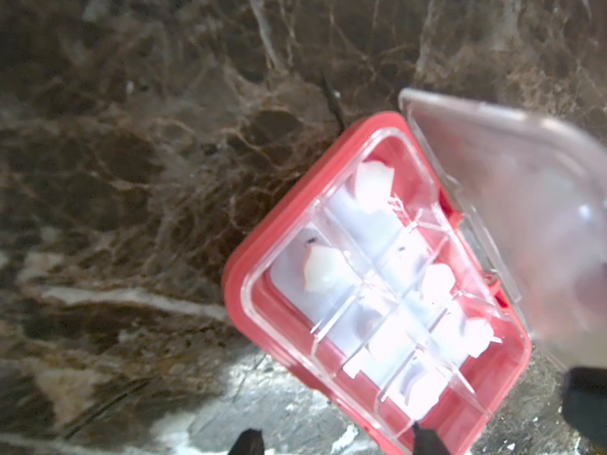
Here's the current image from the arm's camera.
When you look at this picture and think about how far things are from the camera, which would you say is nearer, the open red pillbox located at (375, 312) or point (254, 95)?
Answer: Point (254, 95).
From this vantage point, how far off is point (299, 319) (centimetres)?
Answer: 11.6 centimetres.
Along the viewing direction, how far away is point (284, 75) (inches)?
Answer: 4.0 inches.
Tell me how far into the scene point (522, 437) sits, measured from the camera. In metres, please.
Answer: 0.178 metres.
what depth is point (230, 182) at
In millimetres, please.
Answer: 101 millimetres.
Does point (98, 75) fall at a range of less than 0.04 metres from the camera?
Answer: No.
